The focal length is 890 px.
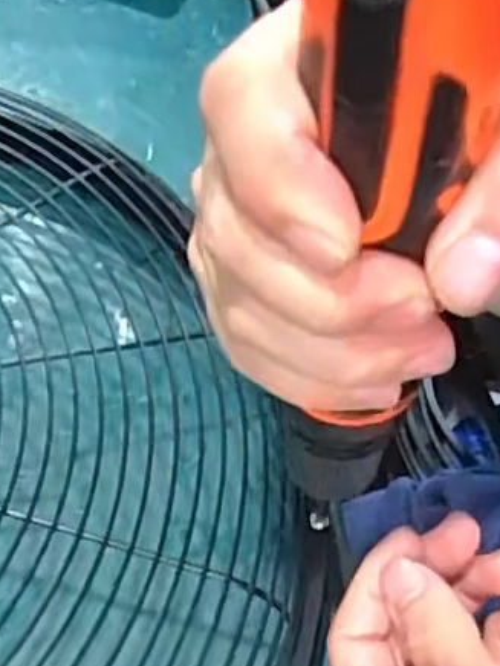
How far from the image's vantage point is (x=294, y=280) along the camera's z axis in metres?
0.190

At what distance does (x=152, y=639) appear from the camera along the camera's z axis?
1.088ft

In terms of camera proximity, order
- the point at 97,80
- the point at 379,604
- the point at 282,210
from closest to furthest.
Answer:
the point at 282,210
the point at 379,604
the point at 97,80

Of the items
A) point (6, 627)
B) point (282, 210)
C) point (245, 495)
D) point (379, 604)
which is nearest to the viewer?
point (282, 210)

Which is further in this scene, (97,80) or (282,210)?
(97,80)

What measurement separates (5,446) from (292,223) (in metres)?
0.234

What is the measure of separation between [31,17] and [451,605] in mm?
431

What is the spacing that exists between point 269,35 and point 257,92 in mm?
16

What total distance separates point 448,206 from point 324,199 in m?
0.030

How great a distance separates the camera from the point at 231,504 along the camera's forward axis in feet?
1.189

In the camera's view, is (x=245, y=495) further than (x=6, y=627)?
Yes

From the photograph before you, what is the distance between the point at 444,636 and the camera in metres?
0.257

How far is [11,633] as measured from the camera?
32.5 cm

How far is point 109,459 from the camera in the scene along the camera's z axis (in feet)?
1.237

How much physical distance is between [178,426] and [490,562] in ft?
0.477

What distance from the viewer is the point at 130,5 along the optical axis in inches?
21.45

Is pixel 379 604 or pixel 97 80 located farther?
pixel 97 80

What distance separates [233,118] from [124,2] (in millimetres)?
405

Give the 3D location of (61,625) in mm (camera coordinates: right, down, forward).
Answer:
(-73, 113, 330)

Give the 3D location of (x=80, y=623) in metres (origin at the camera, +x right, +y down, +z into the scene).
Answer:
(-0.066, 0.113, 0.331)

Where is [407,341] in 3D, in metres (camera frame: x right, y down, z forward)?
(0.036, 0.002, 0.207)

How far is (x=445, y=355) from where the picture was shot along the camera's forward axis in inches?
8.41

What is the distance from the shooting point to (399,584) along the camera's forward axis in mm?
284
